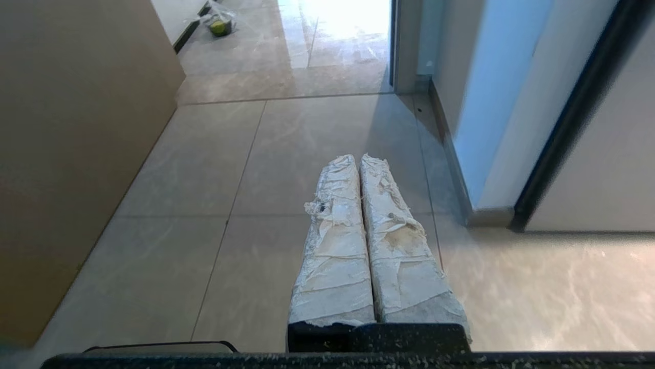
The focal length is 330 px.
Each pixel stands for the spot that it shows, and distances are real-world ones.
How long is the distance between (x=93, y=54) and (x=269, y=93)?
641 mm

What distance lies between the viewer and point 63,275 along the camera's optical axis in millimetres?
885

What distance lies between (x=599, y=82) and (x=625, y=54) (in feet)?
0.176

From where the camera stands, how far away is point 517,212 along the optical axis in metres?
0.842

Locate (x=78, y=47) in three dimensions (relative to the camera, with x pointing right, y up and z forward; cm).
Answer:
(-72.7, 39.7, 95.8)

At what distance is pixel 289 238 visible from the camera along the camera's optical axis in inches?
37.07

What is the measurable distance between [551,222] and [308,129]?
831mm

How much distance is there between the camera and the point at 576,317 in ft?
2.366

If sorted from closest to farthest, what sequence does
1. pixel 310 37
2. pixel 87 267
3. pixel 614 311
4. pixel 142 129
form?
pixel 614 311
pixel 87 267
pixel 142 129
pixel 310 37

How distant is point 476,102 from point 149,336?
0.992 metres

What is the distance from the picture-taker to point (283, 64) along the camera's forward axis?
1.615 meters

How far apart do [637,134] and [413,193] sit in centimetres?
52.2

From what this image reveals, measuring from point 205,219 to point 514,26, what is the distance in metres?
0.924

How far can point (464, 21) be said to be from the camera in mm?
888

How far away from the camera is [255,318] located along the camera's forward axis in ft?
2.624

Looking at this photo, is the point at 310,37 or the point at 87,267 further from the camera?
the point at 310,37

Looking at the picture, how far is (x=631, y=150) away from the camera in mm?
635

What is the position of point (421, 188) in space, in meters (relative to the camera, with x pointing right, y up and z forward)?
(0.289, -0.014, 1.011)

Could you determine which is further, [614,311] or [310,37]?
[310,37]

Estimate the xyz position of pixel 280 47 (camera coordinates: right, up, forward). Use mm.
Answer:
(-245, 717, 1739)

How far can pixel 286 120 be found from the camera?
51.64 inches

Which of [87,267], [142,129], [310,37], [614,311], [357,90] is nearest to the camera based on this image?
[614,311]
